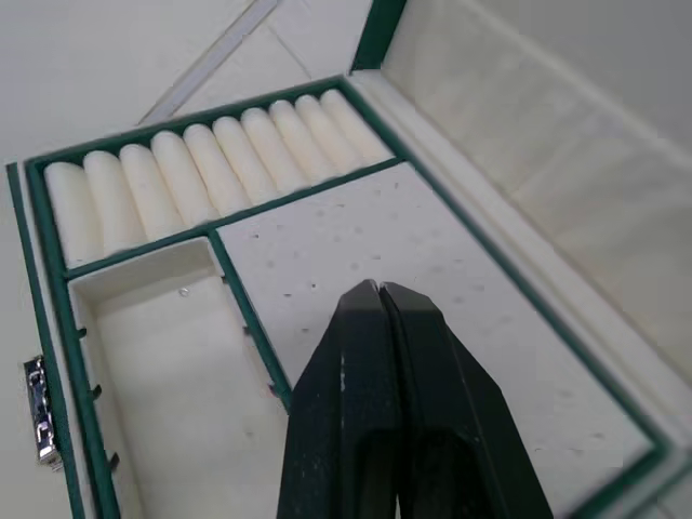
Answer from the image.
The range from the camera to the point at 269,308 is 14 centimetres.
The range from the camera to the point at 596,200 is 15 centimetres.
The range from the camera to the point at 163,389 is 15 centimetres.
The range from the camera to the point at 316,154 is 19 centimetres.
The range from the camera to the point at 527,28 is 17 centimetres.
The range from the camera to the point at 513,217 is 18 centimetres.
